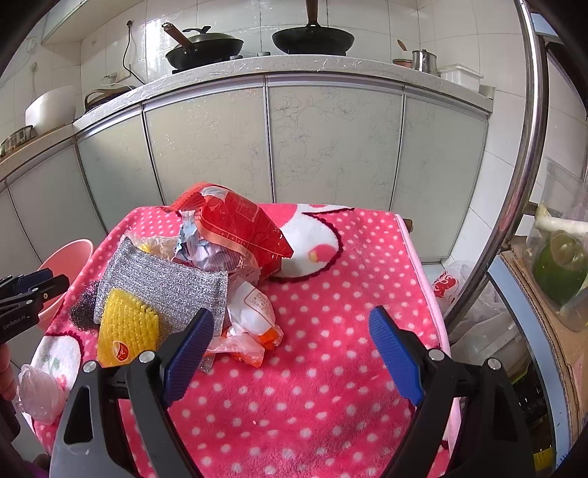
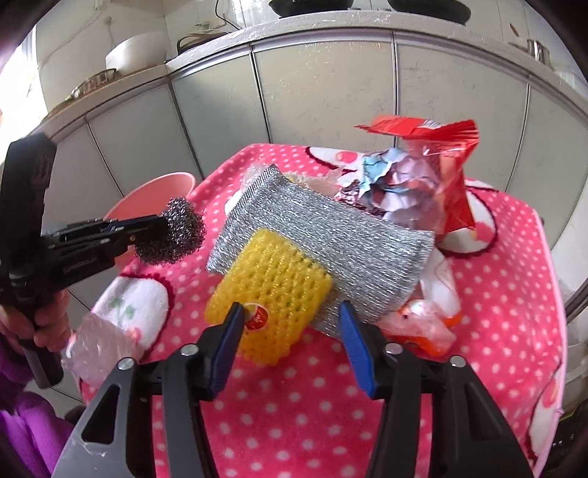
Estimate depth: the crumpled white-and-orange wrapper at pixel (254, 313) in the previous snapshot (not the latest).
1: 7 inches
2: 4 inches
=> 1
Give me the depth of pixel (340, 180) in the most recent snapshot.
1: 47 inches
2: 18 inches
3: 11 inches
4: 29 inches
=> 3
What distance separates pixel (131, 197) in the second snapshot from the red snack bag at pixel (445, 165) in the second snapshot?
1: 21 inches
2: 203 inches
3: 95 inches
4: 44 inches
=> 1
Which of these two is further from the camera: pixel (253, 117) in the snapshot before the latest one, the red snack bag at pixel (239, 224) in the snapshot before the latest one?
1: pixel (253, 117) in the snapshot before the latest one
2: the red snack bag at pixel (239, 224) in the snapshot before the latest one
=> 1
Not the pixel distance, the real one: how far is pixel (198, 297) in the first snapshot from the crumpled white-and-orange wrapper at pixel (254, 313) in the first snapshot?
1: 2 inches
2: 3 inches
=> 1
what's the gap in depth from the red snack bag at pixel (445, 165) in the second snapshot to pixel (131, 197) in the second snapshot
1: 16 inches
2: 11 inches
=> 2
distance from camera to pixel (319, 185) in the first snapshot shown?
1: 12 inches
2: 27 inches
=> 2
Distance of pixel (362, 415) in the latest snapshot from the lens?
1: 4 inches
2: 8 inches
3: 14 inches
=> 1
